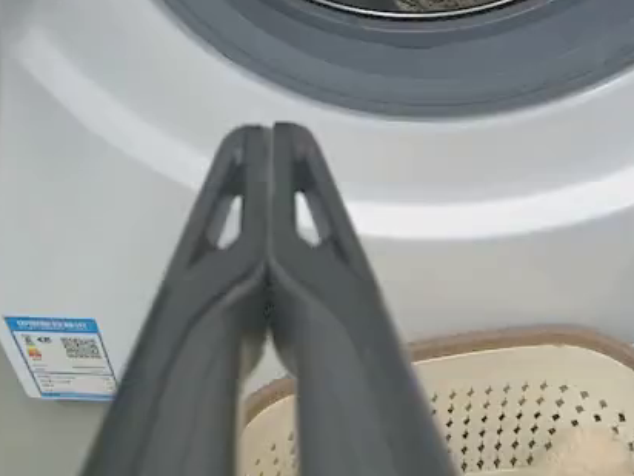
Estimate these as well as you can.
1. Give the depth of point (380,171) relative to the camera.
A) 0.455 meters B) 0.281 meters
A
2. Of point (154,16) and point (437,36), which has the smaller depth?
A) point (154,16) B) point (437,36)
A
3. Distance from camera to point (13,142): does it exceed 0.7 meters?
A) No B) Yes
A
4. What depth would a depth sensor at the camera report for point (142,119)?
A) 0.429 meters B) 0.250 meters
A
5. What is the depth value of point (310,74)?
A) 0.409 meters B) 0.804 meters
A
